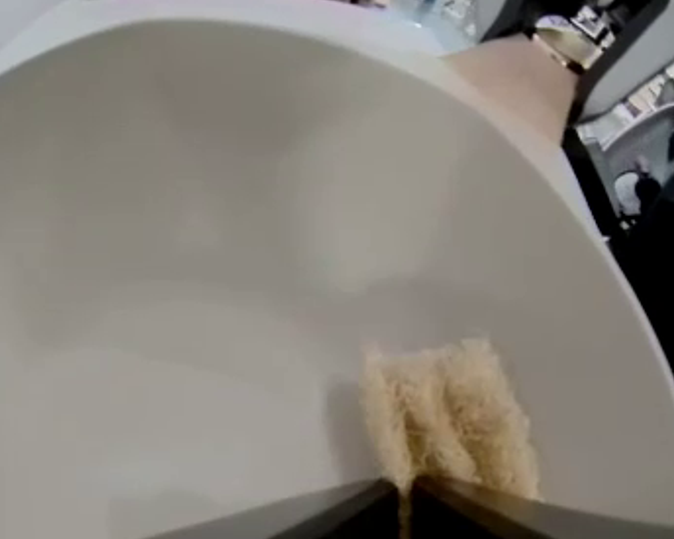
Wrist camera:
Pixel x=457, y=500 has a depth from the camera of 7 cm.
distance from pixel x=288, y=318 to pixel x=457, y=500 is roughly 10 cm
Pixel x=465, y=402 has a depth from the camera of 10 cm.
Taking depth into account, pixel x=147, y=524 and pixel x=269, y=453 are 6 cm apart.
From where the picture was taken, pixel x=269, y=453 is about 11 cm away.
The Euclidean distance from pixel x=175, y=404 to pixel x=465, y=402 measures 13 cm.
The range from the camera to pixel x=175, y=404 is 12 cm.
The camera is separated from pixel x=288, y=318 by 14 cm.
